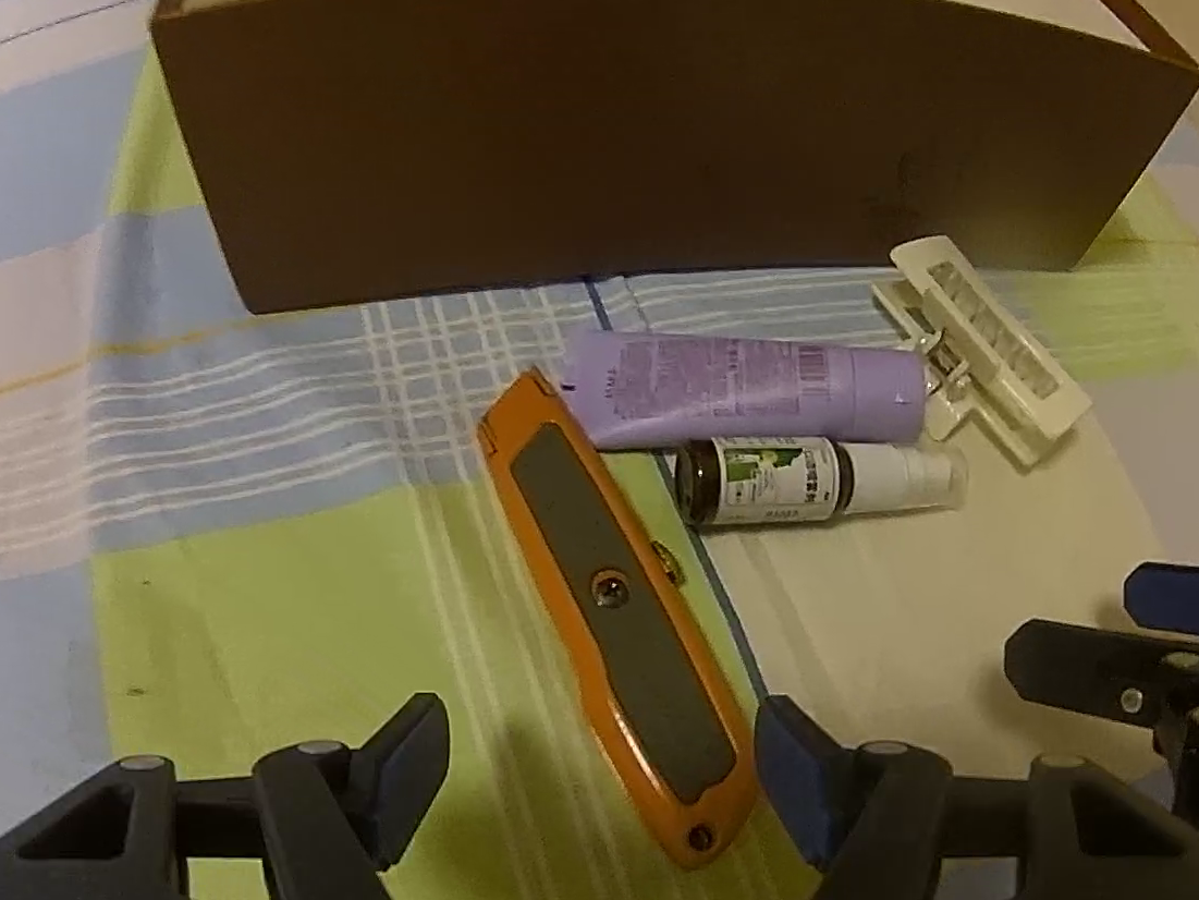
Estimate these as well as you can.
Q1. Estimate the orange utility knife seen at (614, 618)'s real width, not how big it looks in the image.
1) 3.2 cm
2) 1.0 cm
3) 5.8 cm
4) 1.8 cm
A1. 1

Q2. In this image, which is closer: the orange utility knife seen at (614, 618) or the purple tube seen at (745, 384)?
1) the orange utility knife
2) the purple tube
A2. 1

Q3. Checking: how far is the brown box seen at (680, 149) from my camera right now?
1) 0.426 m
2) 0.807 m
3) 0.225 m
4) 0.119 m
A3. 3

